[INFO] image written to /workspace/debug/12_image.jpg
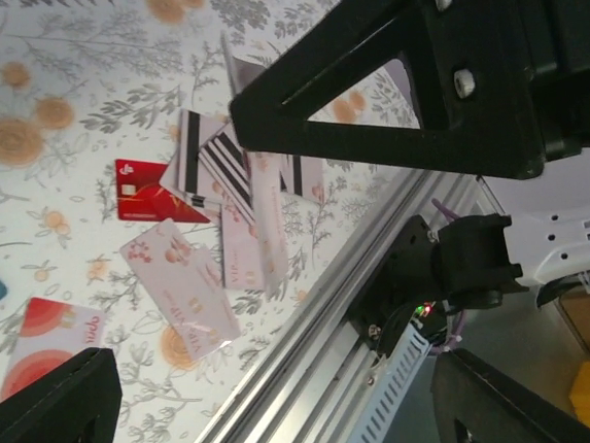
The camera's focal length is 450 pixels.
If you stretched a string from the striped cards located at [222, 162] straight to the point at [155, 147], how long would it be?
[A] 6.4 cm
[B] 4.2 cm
[A] 6.4 cm

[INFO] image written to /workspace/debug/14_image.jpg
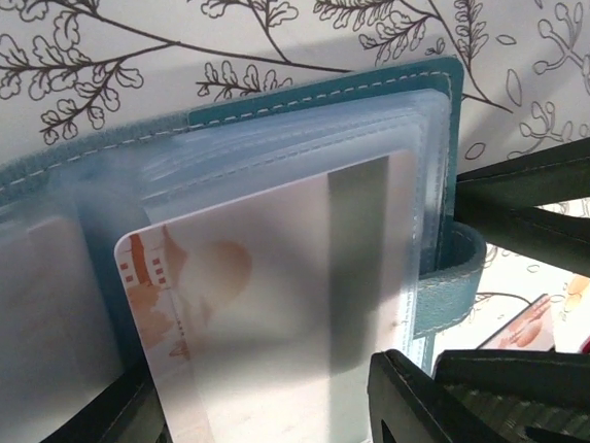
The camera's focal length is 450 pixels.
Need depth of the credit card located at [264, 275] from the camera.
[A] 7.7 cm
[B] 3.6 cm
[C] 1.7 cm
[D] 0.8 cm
[A] 7.7 cm

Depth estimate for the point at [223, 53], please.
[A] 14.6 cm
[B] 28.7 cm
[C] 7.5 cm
[C] 7.5 cm

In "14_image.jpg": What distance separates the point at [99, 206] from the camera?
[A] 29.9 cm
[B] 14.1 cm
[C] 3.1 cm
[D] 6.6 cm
[D] 6.6 cm

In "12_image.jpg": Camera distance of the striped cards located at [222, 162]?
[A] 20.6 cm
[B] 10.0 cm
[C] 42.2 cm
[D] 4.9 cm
[C] 42.2 cm

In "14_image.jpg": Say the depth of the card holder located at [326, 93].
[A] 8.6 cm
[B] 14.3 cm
[A] 8.6 cm

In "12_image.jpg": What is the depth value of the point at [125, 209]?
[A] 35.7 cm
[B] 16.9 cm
[A] 35.7 cm

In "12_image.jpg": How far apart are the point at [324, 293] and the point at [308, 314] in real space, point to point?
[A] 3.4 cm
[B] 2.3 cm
[A] 3.4 cm

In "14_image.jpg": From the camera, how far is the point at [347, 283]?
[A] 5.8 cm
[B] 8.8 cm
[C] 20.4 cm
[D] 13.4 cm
[B] 8.8 cm

